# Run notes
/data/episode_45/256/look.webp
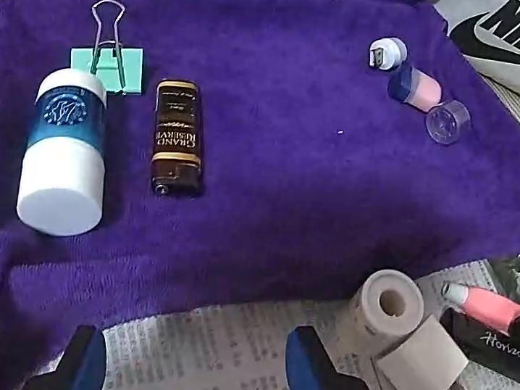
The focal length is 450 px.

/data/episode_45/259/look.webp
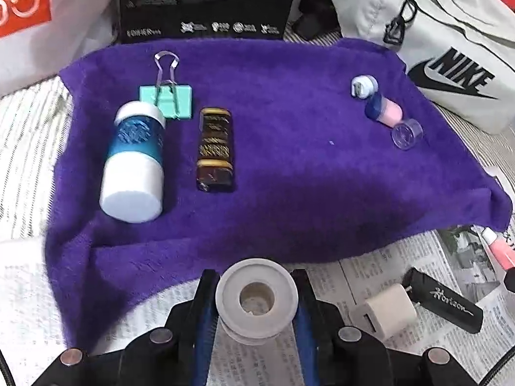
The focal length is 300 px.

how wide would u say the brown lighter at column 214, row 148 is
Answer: Roughly 1.0 inches
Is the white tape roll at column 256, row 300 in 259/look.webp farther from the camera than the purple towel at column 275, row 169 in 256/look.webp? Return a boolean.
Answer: False
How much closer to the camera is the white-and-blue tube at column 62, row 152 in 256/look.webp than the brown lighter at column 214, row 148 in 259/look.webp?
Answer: 1.3 inches
